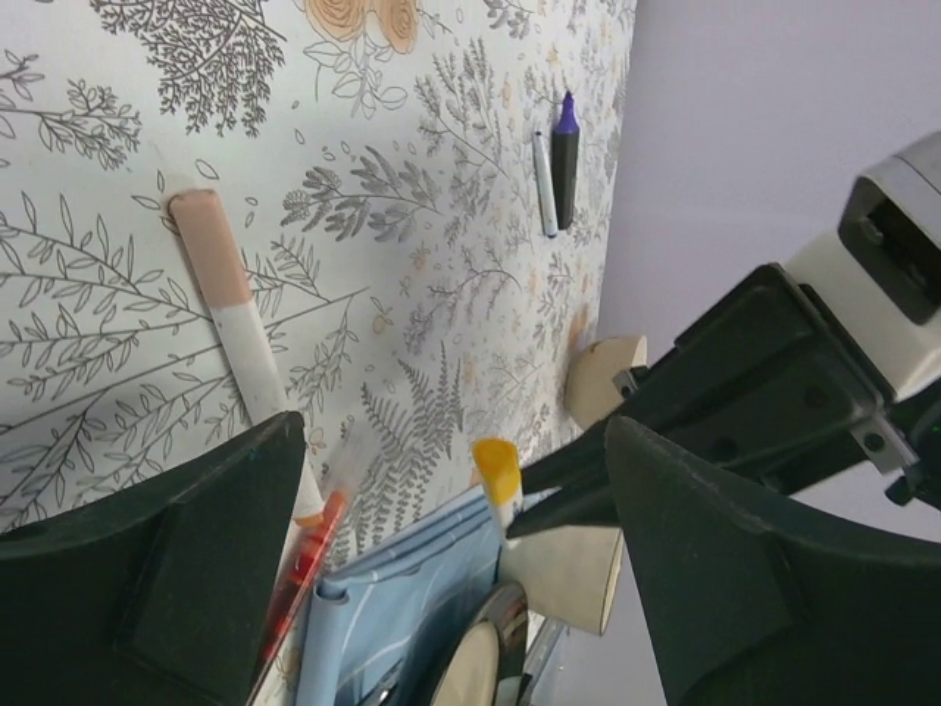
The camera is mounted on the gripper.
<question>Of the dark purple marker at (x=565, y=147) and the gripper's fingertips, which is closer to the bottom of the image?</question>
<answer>The gripper's fingertips</answer>
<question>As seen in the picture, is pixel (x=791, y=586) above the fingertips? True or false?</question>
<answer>False</answer>
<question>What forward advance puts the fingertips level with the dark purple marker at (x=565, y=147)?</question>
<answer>11.8 inches</answer>
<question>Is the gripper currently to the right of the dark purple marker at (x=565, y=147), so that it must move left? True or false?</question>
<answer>False</answer>
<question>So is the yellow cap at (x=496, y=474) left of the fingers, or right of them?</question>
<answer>Right</answer>
